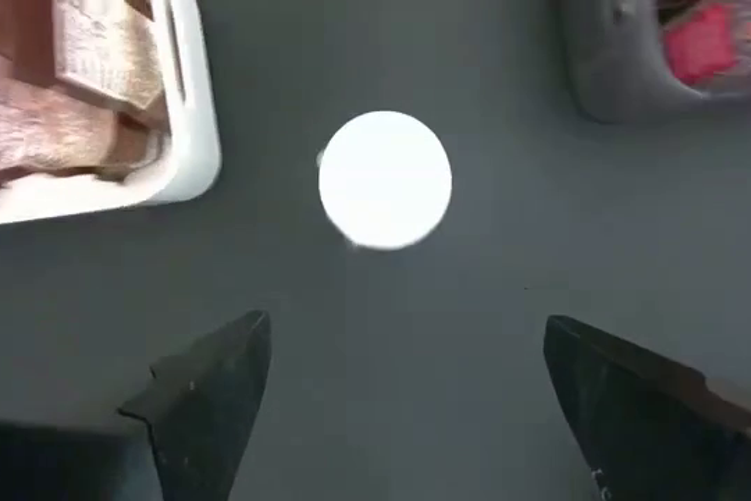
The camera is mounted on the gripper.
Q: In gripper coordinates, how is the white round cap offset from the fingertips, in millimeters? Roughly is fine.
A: left: 6 millimetres, then up: 28 millimetres, then forward: 51 millimetres
